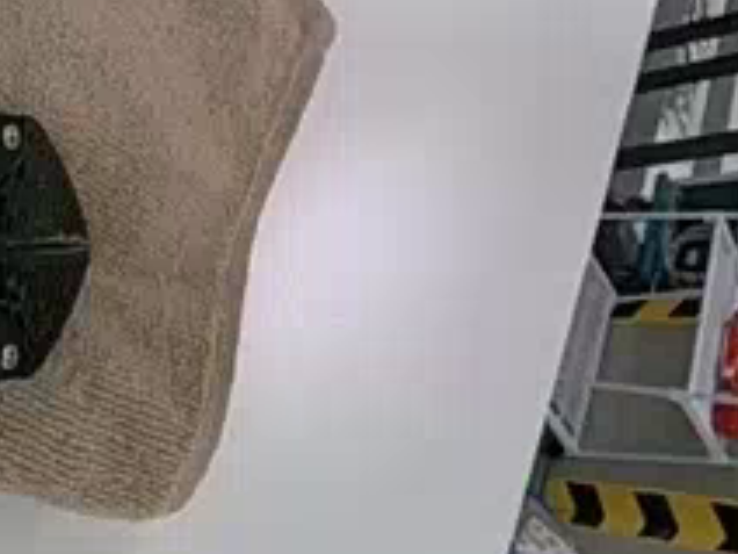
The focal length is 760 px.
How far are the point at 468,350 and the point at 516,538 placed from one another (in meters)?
1.643

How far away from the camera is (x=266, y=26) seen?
253 millimetres

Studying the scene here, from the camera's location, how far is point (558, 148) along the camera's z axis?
486 mm

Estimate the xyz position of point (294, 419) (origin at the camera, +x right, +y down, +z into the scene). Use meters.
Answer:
(-0.029, 0.055, 0.296)

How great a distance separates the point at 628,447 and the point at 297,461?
1.974 metres

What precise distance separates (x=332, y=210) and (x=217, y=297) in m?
0.094

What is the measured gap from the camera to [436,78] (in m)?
0.384

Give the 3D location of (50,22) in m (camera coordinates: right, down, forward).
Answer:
(-0.087, -0.069, 0.199)

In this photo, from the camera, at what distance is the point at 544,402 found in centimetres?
45.0

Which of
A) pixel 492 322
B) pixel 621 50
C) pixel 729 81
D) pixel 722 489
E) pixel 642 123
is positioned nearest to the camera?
pixel 492 322

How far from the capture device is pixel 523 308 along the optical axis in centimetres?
43.9

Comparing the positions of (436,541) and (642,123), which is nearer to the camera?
(436,541)

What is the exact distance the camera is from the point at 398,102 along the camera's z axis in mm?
358

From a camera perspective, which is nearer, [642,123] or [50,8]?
[50,8]

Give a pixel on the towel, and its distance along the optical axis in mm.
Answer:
(161,54), 223 mm

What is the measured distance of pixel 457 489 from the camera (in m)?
0.378

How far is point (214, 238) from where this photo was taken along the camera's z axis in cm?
23.6

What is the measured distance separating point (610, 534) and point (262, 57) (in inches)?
82.88
